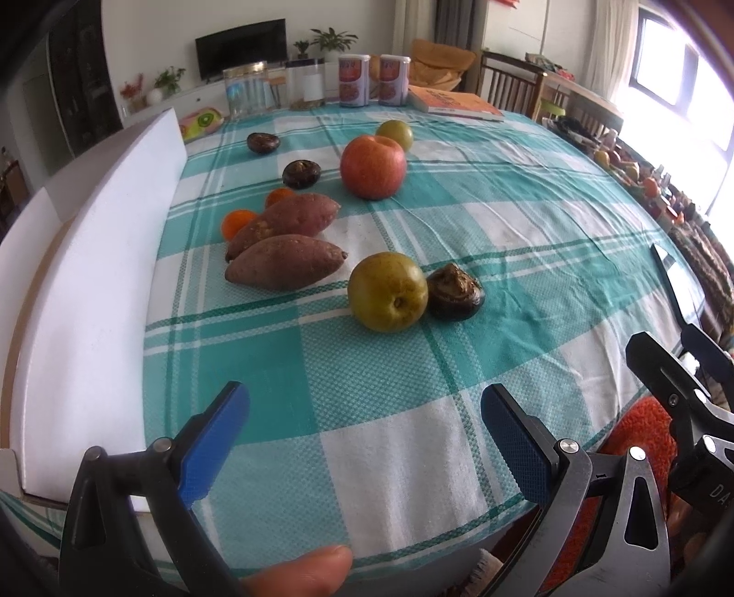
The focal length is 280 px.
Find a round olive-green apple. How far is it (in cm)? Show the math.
Position in the image: (388, 287)
Edge pixels: (347, 292), (428, 292)
Apparent span = 428 - 347 = 81 px
Actual span ≈ 4.6 cm
Depth = focal length × actual span / apparent span = 280 × 4.6 / 81 = 15.9 cm
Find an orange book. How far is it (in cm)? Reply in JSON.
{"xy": [429, 100], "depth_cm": 47.5}
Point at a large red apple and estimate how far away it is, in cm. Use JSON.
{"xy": [373, 166], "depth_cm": 23.3}
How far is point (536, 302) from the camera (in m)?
0.197
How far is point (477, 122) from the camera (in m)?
0.472
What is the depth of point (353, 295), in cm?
16.1
